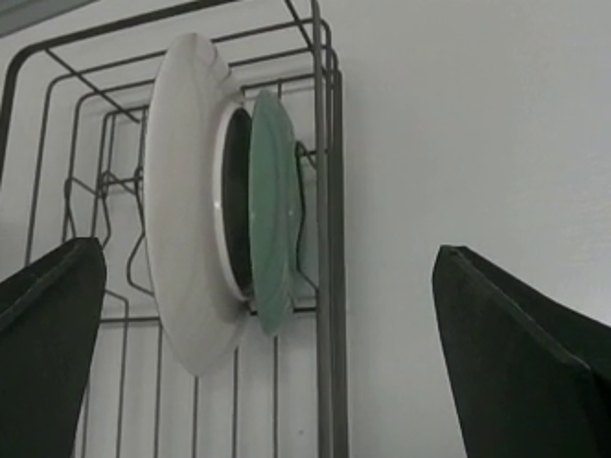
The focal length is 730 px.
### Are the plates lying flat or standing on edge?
The plates are standing on edge.

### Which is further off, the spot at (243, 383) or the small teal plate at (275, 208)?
My answer is the spot at (243, 383).

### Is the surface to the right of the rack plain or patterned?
It is a plain, pale surface with no pattern.

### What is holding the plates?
The plates are held in a dark metal wire rack.

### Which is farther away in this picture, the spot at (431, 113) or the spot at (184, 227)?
That would be the spot at (431, 113).

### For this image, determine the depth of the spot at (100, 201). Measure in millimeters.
About 595 mm.

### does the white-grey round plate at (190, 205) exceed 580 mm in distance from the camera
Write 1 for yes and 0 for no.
0

